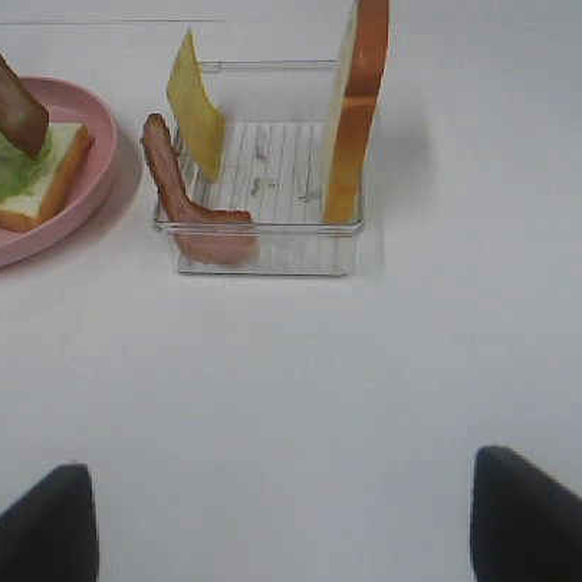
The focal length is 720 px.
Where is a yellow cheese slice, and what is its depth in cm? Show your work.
Pixel: (200, 121)
Opposite edges: (176, 58), (219, 171)
Apparent size = sqrt((219 - 176)^2 + (171 - 58)^2) = 121 px
Actual size ≈ 8.8 cm
Depth = focal length * actual size / apparent size = 720 * 8.8 / 121 = 52.4 cm
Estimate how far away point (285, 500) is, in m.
0.373
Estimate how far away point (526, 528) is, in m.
0.098
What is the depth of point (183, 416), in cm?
41.0
